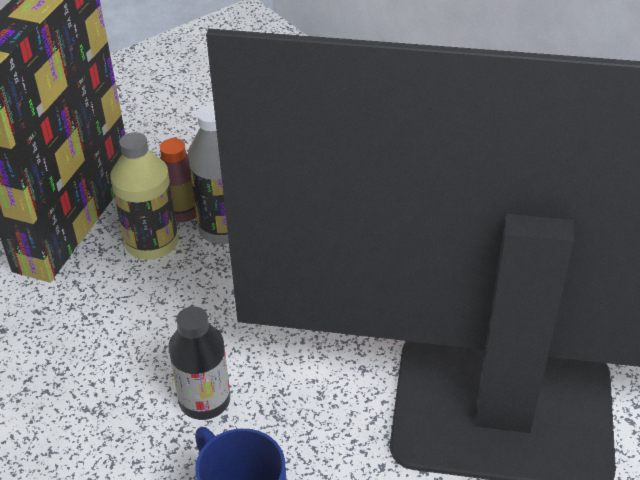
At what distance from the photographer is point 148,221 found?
1.167m

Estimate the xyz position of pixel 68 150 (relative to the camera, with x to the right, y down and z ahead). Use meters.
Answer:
(-0.285, -0.101, 1.153)

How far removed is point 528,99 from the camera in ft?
2.519

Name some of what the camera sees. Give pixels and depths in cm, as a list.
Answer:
- mug [238,456]: 95.3 cm

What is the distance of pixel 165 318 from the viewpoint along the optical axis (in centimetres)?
114.3

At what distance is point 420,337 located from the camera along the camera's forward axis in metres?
0.979

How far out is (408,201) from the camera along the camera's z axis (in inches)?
33.82

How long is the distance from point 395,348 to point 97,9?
1.653 feet

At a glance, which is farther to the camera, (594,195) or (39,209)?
(39,209)

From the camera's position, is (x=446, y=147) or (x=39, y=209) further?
(x=39, y=209)

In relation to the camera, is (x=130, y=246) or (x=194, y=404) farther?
(x=130, y=246)

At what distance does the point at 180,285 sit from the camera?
117.9cm

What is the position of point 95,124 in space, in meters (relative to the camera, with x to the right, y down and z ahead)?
(-0.265, -0.136, 1.198)

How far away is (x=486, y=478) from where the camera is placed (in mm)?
986

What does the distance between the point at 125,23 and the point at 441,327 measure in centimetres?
210.6

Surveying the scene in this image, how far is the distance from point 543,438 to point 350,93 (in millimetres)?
430

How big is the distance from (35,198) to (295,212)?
0.364 meters

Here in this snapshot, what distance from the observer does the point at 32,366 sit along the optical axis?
1.097m
